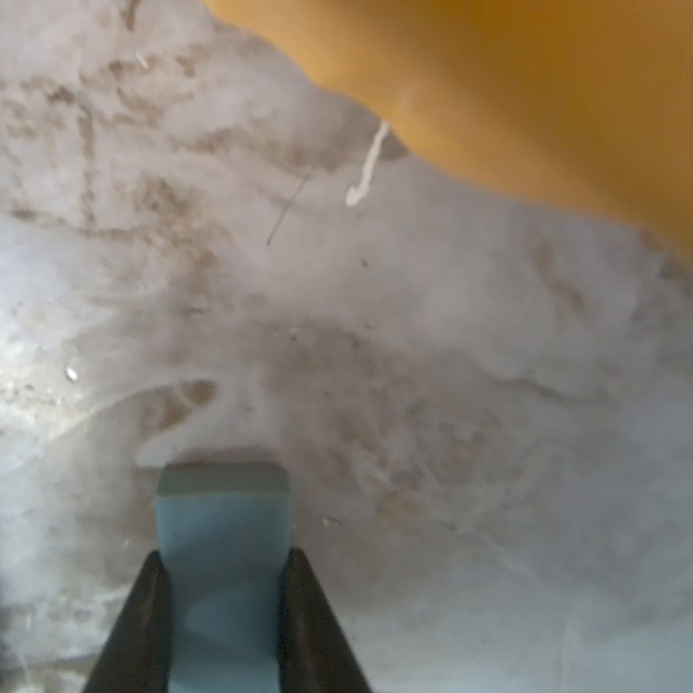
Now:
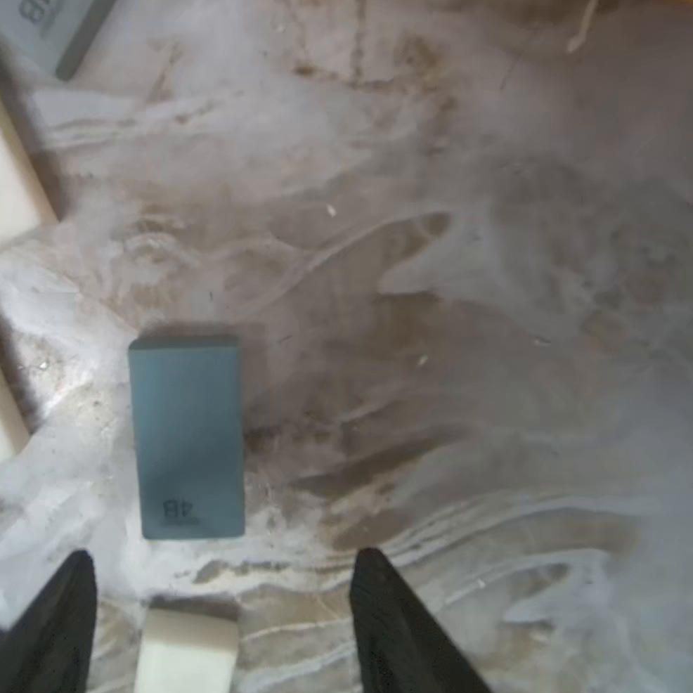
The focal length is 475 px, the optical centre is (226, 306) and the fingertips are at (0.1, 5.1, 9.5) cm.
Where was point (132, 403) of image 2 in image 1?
out of view
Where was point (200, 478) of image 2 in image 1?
out of view
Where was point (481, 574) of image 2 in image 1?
out of view
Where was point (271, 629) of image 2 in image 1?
out of view
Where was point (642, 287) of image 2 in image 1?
[445, 467]
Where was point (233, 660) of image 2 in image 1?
out of view
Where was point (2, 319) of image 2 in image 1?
out of view
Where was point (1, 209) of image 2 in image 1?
out of view
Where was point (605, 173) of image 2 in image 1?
[398, 342]
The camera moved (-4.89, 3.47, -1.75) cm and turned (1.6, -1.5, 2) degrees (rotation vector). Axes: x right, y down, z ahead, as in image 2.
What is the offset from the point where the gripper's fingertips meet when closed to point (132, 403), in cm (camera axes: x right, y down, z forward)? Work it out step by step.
Match in image 1: out of view, so can't triangulate
Depth by eye ≈ 10.4 cm
Right of the camera = (x - centre x) × depth / focal length = (132 - 226) × 10.4 / 475 = -2.1 cm
Down from the camera = (y - centre y) × depth / focal length = (403 - 306) × 10.4 / 475 = 2.1 cm
From the fingertips = (right, down, depth) - fingertips = (-2.1, 2.1, 10.4) - (0.1, 5.1, 9.5) = (-2.2, -3.0, 0.9) cm
Between the fingers? no
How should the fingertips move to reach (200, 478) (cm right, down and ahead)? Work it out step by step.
Match in image 1: out of view, so can't triangulate
Depth by eye ≈ 10.7 cm
Right of the camera ≈ -0.6 cm
Down from the camera ≈ 3.6 cm
From the fingertips = (right, down, depth) - fingertips = (-0.6, 3.6, 10.7) - (0.1, 5.1, 9.5) = (-0.7, -1.5, 1.2) cm
Between the fingers? no
